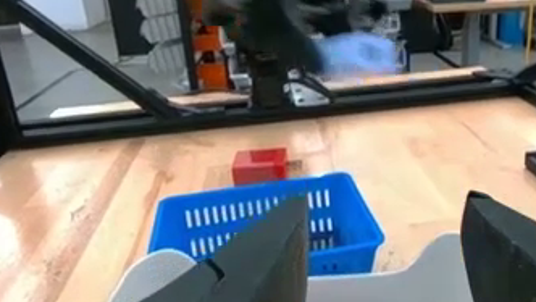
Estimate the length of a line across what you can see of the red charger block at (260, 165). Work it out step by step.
True size ≈ 5.4 cm
Edges: (233, 168), (287, 164)
Size in the image = √((287 − 233)² + (168 − 164)²) = 54 px
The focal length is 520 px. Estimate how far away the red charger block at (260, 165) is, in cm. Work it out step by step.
Depth = focal length × true size ÷ size in the image = 520 × 5.4 ÷ 54 = 52.0 cm
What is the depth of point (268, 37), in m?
0.439
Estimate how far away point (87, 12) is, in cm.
471.1
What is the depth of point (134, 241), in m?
0.451
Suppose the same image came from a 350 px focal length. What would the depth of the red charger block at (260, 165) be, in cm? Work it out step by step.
Depth = focal length × true size ÷ size in the image = 350 × 5.4 ÷ 54 = 35.0 cm
